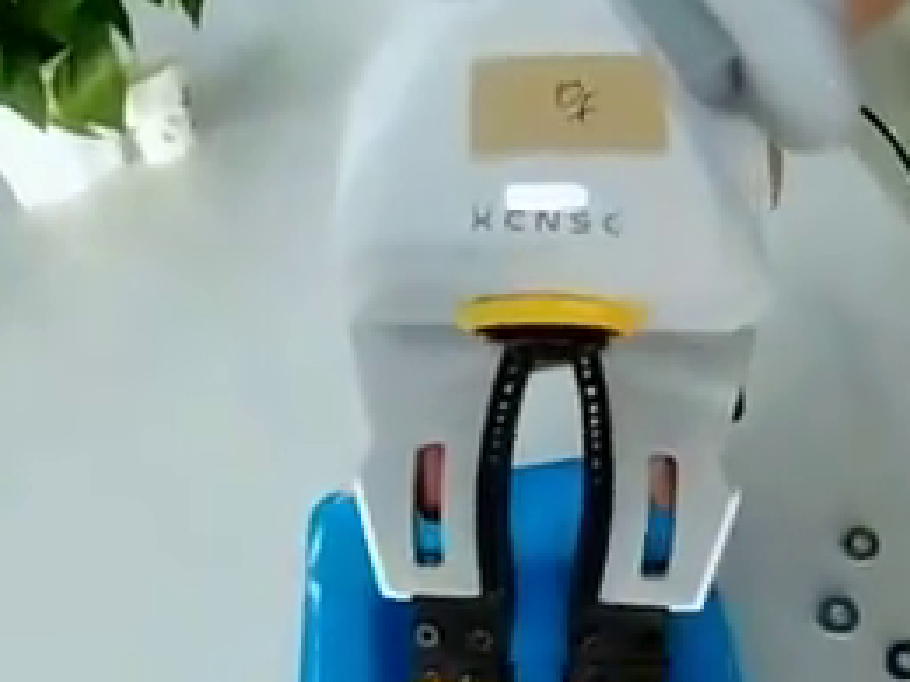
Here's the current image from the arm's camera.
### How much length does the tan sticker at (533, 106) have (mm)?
25 millimetres

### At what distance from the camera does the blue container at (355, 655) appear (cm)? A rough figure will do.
22 centimetres

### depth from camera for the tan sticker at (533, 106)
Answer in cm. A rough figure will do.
9 centimetres

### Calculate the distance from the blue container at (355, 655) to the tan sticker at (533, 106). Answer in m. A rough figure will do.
0.19 metres

